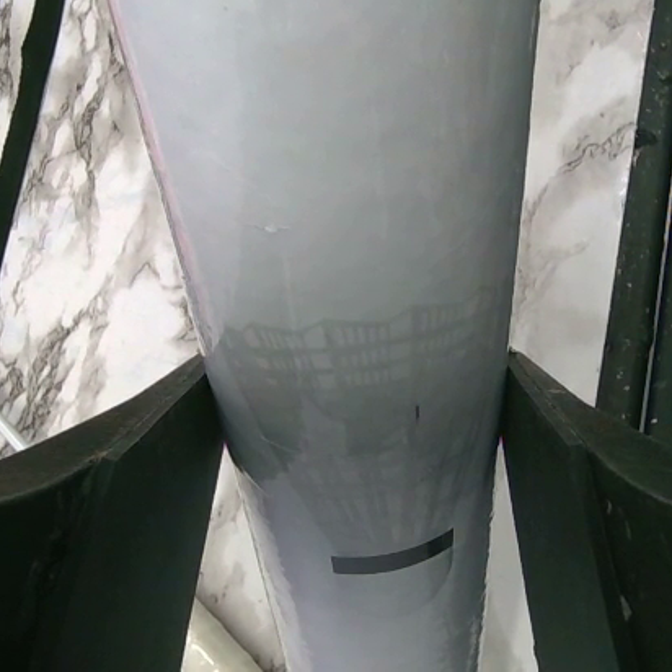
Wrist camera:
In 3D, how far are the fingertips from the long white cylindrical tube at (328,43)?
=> 8.7 cm
